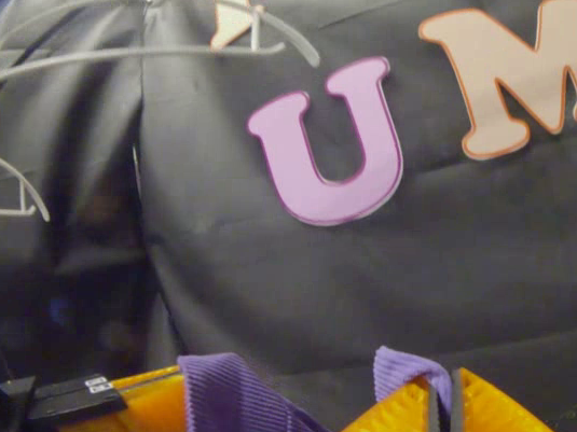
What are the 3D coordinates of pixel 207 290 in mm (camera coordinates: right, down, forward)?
(-176, 162, 683)

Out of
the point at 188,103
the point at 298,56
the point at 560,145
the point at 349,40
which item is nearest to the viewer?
the point at 560,145

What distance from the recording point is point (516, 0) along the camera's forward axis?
0.41 meters

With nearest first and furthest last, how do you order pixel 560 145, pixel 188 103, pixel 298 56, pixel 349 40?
pixel 560 145
pixel 349 40
pixel 298 56
pixel 188 103

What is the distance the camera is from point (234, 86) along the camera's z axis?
0.71 meters

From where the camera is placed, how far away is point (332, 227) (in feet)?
1.96

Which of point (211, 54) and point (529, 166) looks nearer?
point (529, 166)

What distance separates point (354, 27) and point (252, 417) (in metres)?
0.69

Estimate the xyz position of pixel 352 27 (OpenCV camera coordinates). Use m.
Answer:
(0.081, -0.414, 0.577)

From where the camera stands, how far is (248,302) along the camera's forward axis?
0.65 meters

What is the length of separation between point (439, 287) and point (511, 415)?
452 millimetres

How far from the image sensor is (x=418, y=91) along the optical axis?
51.0cm

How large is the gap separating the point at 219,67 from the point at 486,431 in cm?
83.9

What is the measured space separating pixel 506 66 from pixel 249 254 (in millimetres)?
589

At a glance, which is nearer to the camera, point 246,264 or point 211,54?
point 246,264

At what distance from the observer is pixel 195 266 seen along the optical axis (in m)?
0.69

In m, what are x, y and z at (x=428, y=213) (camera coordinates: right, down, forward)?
(0.221, -0.005, 0.511)

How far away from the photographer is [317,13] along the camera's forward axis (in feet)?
2.05

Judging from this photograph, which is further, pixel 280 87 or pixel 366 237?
pixel 280 87

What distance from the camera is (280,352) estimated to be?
2.023 ft

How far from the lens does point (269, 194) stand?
664 millimetres

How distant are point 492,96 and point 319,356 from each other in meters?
0.59

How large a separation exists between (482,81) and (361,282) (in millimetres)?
431
